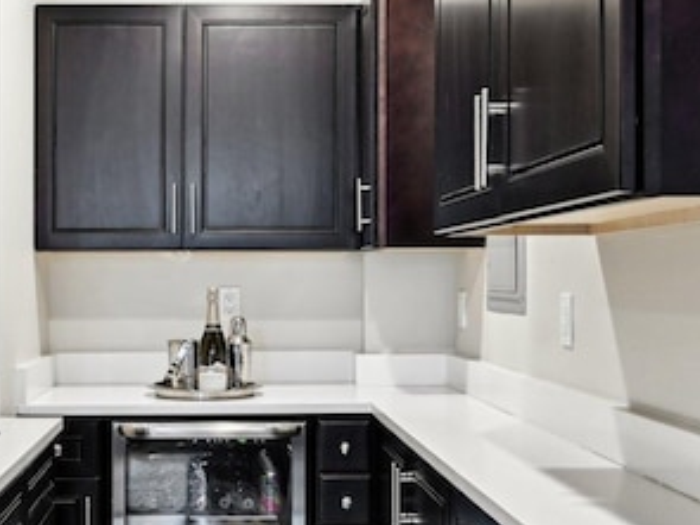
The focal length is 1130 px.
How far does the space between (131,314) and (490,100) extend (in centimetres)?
226

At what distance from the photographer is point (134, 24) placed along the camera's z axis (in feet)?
12.3

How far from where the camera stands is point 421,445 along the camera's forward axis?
2.66 meters

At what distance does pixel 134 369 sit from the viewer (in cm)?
402

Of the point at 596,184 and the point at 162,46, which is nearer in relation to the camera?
the point at 596,184

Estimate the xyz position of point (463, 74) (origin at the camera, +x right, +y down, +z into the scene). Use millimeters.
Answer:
(232, -388, 2380)

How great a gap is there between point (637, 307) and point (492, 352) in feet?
3.99

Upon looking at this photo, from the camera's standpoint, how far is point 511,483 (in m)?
2.17

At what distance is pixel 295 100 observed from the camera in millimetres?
3852

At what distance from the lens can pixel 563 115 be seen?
67.8 inches

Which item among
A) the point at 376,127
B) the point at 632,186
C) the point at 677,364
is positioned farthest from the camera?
the point at 376,127

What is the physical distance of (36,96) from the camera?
12.2ft

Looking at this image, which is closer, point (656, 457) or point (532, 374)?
point (656, 457)

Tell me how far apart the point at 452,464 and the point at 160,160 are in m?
1.82

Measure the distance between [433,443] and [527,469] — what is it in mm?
339

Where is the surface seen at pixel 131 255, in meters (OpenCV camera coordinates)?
(-0.80, -0.03, 4.08)

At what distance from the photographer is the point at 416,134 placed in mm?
3700

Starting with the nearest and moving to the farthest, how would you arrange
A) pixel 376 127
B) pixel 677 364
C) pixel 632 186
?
pixel 632 186 → pixel 677 364 → pixel 376 127

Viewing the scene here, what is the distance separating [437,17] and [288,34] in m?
1.30

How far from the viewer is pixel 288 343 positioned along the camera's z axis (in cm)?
417

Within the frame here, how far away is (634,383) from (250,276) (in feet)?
6.52

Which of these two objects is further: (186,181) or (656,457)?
(186,181)

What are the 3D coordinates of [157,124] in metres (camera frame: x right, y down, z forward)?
(-0.65, -0.47, 3.78)
